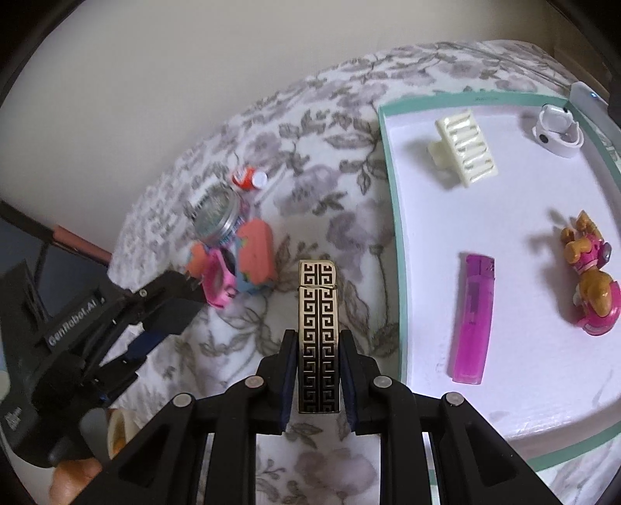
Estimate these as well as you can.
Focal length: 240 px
> Judging by the image, how wide do you think the gold lighter at (318, 334) is? Answer in a sentence.
The physical width of the gold lighter at (318, 334) comes out to 0.019 meters.
> Could you tell me how far apart the tray at (440, 223) and the gold lighter at (318, 334) really are? Answer in a sentence.
The vector from the tray at (440, 223) to the gold lighter at (318, 334) has a length of 0.118 meters.
